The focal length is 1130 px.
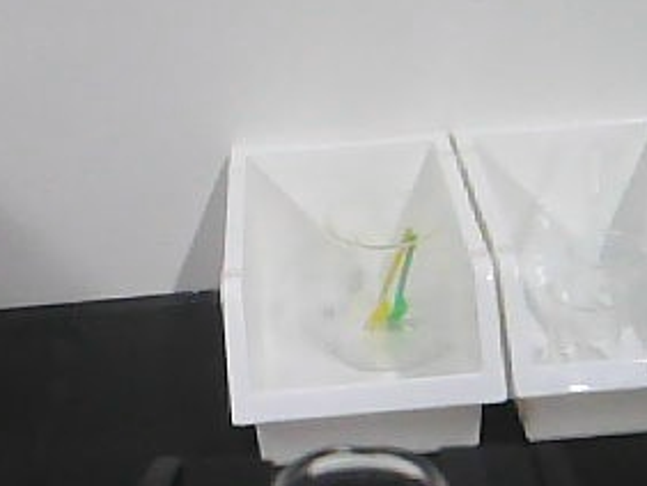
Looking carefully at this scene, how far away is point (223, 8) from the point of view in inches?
29.40

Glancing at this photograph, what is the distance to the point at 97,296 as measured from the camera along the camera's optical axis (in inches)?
33.51

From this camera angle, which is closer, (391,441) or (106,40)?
(391,441)

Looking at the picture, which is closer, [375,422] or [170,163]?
[375,422]

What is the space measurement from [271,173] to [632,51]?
10.36 inches

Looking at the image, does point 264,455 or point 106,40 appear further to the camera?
point 106,40

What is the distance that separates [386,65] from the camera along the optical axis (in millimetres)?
774

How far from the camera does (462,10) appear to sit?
75.6cm

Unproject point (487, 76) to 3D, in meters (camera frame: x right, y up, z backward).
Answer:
(0.114, 0.115, -0.781)

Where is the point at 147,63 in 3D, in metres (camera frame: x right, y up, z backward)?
(-0.117, 0.121, -0.763)

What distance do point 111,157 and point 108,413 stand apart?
18.2 centimetres

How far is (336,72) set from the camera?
2.538ft

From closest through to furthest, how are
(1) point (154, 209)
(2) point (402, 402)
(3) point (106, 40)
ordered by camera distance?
1. (2) point (402, 402)
2. (3) point (106, 40)
3. (1) point (154, 209)

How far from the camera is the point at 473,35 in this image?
766mm

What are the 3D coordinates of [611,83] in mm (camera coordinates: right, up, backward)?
(202, 112, -789)

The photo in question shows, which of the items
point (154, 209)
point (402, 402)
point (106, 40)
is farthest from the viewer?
point (154, 209)

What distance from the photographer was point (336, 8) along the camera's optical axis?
751mm

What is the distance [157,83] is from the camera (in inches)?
30.36

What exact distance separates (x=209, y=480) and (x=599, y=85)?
28.59 inches

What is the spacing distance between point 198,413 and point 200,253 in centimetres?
15.3

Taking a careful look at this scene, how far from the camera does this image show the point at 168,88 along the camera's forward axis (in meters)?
0.773

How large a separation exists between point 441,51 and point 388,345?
203 mm

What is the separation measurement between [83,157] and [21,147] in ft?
0.137
